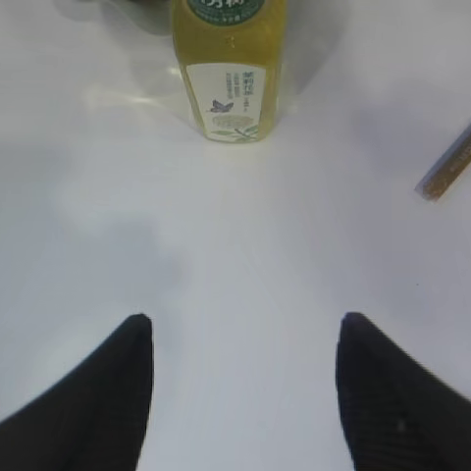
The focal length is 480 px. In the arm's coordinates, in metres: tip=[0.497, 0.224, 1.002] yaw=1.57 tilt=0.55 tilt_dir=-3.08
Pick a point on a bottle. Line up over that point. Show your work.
Bottle: pixel (227, 39)
Going straight down, the gripper lands at: (249, 320)
Offset right in the image ≈ -0.011 m
Offset up in the image ≈ 0.142 m
Image right, in the arm's axes = (cos(yaw), sin(yaw)) = (cos(1.57), sin(1.57)) = (0.001, 1.000)
Image up, in the arm's axes = (-sin(yaw), cos(yaw)) = (-1.000, 0.001)
Move = offset right × image right + offset up × image up = -0.011 × (0.001, 1.000) + 0.142 × (-1.000, 0.001) = (-0.142, -0.011) m
New position = tip + move = (0.497, 0.224) + (-0.142, -0.011) = (0.355, 0.213) m
Length of the move = √((-0.142)² + (-0.011)²) = 0.142 m
Already lined up (within 0.02 m)? 0.142 ≥ 0.02, so no
